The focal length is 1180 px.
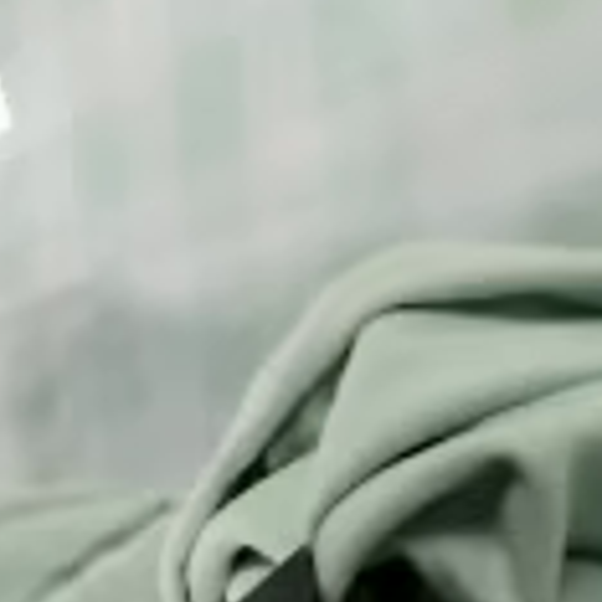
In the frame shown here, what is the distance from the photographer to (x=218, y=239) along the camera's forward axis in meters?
0.43

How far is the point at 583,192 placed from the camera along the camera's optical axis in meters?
0.30

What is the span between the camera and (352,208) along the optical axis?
370mm

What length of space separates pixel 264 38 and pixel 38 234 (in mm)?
176

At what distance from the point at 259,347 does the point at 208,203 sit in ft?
0.20

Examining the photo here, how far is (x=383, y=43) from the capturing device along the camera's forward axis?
0.36 meters

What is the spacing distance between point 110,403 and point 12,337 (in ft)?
0.30

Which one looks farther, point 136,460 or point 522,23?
point 136,460

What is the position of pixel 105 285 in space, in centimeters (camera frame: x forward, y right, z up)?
(48.8, -8.0, 0.6)

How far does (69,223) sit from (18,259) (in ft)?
0.17

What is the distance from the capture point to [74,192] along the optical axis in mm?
510

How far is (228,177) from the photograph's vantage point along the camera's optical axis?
1.386 feet

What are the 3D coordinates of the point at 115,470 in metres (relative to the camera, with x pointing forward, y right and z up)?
(0.476, -0.075, -0.069)

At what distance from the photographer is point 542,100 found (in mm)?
310

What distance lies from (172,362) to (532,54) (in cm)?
19.5

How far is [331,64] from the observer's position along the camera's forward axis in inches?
14.94

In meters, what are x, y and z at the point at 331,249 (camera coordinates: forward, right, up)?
(0.377, 0.010, 0.016)

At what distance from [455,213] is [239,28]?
0.423ft

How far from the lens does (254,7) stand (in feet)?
1.35
